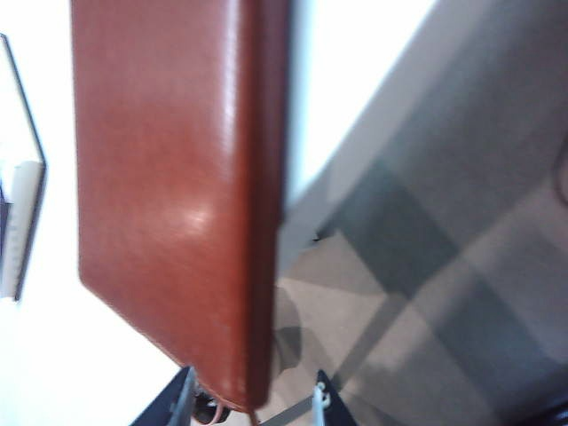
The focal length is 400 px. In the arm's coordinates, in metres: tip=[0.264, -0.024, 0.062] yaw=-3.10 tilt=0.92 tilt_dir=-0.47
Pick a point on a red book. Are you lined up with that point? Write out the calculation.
Red book: pixel (178, 177)
Going straight down, the gripper lands at: (298, 349)
Gap right in the image ≈ -0.059 m
Gap up in the image ≈ 0.042 m
Image right, in the arm's axes = (cos(yaw), sin(yaw)) = (cos(-3.10), sin(-3.10)) = (-0.999, -0.042)
Image up, in the arm's axes = (-sin(yaw), cos(yaw)) = (0.042, -0.999)
Move = gap right × image right + gap up × image up = -0.059 × (-0.999, -0.042) + 0.042 × (0.042, -0.999) = (0.061, -0.039) m
Target = tip + move = (0.264, -0.024) + (0.061, -0.039) = (0.325, -0.063) m
Distance to move = √(0.061² + (-0.039)²) = 0.072 m
Lined up (within 0.02 m)? 0.072 ≥ 0.02, so no
